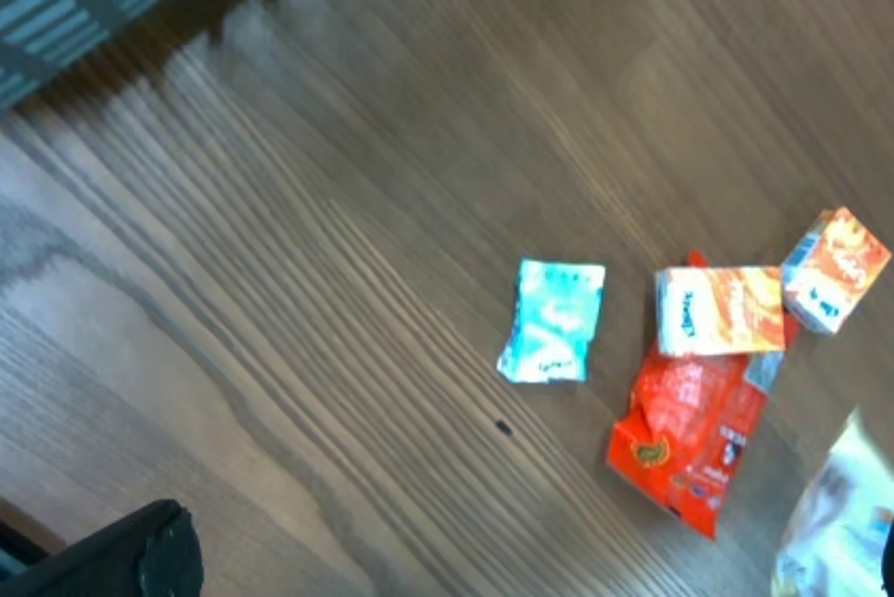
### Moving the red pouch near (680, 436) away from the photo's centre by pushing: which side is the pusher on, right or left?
Left.

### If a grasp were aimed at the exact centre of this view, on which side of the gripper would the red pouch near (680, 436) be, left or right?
Right.

